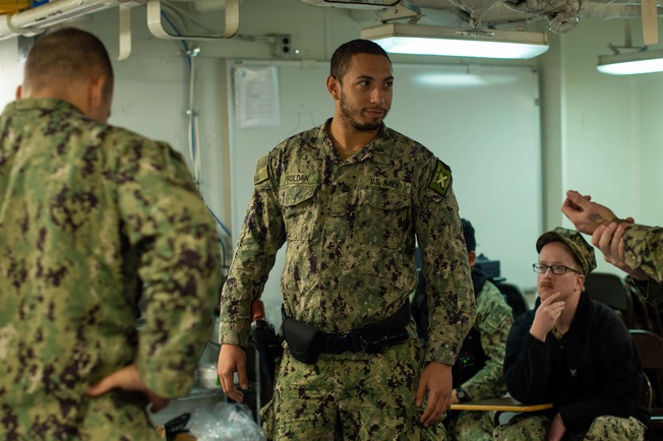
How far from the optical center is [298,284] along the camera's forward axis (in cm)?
338

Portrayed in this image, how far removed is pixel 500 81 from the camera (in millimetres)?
7243

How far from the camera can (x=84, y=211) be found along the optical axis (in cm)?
212

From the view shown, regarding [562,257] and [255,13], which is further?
[255,13]

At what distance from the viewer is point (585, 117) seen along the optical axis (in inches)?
289

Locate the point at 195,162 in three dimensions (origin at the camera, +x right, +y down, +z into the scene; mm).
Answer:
(-749, -322, 6273)

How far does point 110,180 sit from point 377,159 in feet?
4.50

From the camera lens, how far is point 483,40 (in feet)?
18.4

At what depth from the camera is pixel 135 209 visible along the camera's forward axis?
2099 mm

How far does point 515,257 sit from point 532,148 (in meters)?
0.73

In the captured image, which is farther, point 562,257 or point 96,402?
point 562,257

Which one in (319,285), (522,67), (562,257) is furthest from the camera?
(522,67)

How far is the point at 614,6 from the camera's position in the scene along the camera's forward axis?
18.6 feet

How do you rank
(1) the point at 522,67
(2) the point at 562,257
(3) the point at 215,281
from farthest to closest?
1. (1) the point at 522,67
2. (2) the point at 562,257
3. (3) the point at 215,281

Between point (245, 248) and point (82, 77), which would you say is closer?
point (82, 77)

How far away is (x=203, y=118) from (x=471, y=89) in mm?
1799

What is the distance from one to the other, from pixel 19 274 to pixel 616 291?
200 inches

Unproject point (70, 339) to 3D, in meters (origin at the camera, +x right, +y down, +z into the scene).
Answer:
(-0.48, 0.22, 2.10)

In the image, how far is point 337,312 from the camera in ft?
10.8

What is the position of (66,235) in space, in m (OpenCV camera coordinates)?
(-0.49, 0.03, 2.11)

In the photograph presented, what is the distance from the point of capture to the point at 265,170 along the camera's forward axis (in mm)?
3528

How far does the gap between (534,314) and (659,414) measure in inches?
43.3

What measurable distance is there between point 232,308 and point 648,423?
6.59 ft
